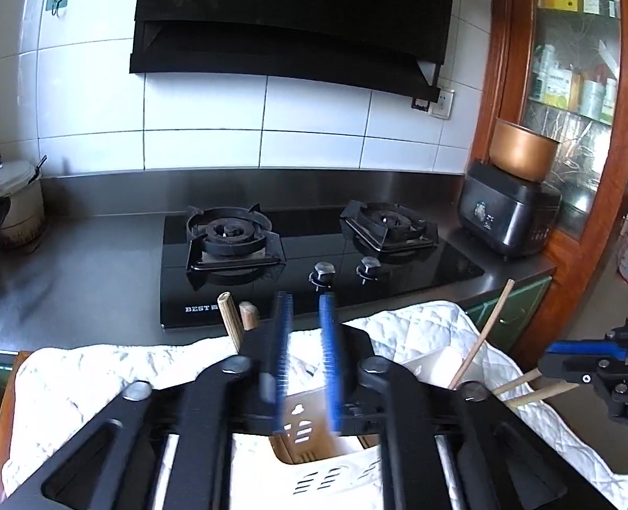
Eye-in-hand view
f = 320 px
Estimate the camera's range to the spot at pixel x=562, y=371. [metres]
approximately 0.146 m
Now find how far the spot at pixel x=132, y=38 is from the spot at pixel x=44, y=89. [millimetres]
approximately 284 mm
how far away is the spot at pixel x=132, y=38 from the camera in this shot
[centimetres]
approximately 57.3 cm
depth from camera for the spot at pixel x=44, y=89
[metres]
approximately 0.533 m
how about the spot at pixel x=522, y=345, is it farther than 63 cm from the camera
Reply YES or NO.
YES
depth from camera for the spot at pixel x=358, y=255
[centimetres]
approximately 76.4 cm
